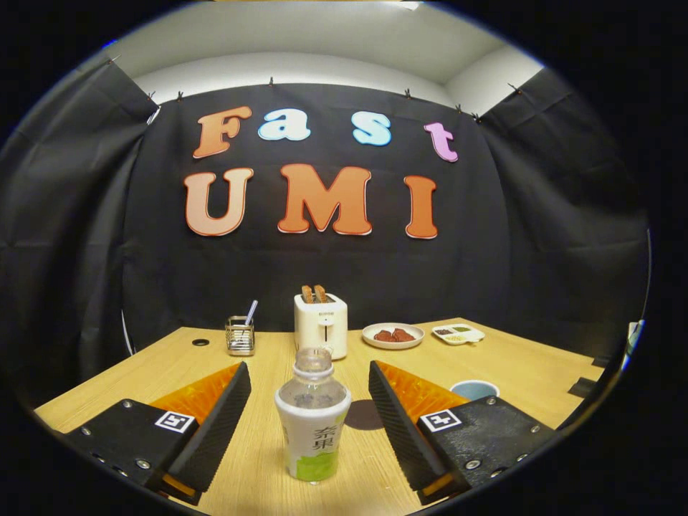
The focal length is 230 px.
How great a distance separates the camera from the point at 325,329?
1.688 feet

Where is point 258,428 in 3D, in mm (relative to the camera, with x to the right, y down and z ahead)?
(-116, 293, 241)

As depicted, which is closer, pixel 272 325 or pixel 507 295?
pixel 272 325

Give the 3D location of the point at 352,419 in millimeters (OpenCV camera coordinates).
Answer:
(25, 287, 283)

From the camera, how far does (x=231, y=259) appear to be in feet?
2.466

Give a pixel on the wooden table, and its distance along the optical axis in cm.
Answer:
(276, 358), 50.5 cm

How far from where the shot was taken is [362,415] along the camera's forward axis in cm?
29.5

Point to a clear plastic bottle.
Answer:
(312,423)

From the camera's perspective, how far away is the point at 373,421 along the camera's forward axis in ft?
0.910

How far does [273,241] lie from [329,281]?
250 millimetres

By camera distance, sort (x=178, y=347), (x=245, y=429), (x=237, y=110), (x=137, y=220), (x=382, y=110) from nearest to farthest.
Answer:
(x=245, y=429) < (x=178, y=347) < (x=137, y=220) < (x=237, y=110) < (x=382, y=110)

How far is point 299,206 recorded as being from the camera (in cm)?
79.5

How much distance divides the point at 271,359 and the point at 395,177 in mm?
861

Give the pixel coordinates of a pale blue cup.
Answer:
(474, 390)

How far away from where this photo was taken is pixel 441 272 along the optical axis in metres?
0.932

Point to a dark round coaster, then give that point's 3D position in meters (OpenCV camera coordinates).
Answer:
(364, 415), at (0.044, 0.286, 0.295)

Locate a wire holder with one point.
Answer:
(239, 335)

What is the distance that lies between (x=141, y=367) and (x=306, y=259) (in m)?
0.631

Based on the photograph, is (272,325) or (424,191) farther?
(424,191)

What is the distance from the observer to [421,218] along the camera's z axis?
3.002 feet

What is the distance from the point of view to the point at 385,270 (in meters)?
0.857

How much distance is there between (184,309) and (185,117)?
102.9 cm

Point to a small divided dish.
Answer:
(457, 333)
